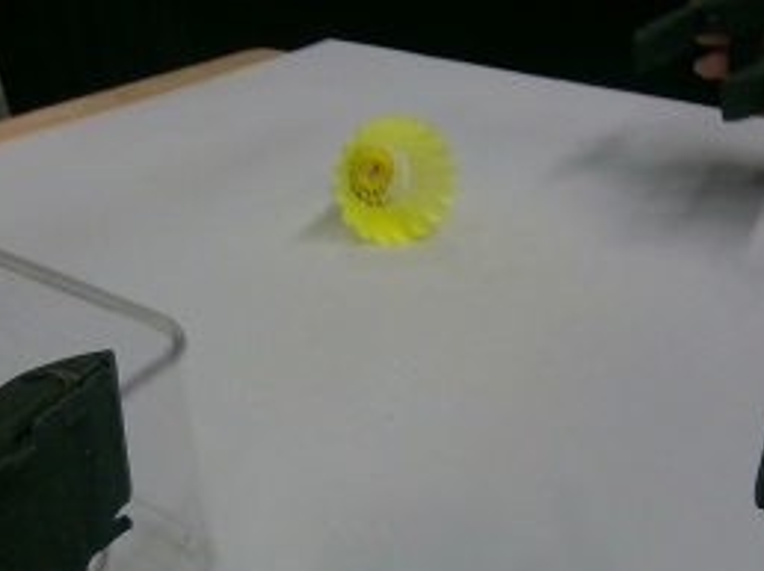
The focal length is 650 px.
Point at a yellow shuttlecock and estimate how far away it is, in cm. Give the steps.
Position in the image: (398, 167)
Edges: (395, 116), (395, 244)
Span in the image = 244 - 116 = 128 px
Real span ≈ 6.4 cm
Depth = focal length · real span / span in the image = 650 · 6.4 / 128 = 32.5 cm
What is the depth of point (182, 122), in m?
0.466
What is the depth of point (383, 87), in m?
0.559
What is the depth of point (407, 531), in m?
0.196
